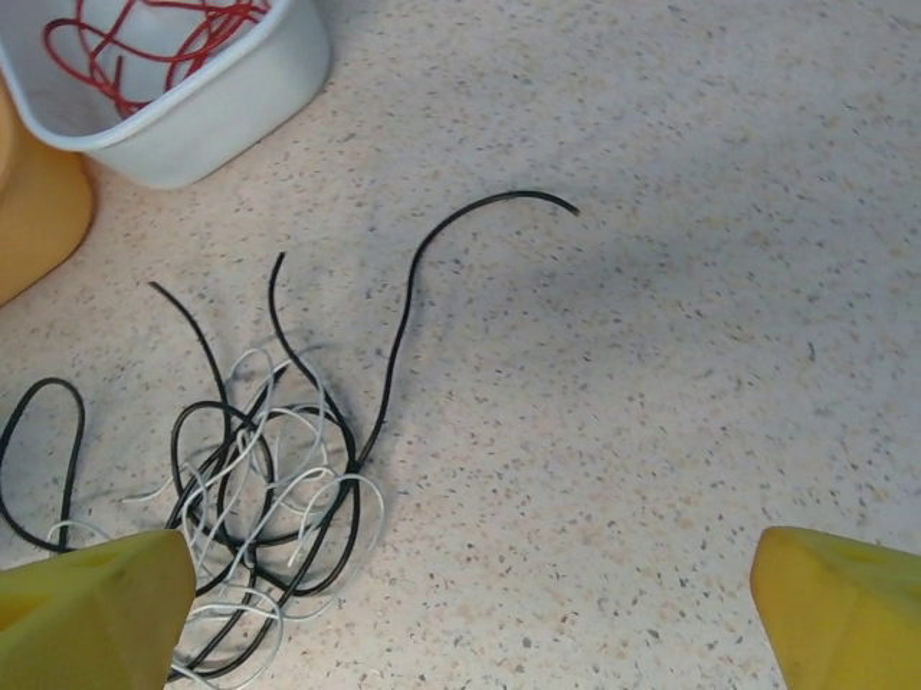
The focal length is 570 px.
fingertip closer (the orange bin seen at (x=46, y=194) or the white bin seen at (x=266, y=75))	The white bin
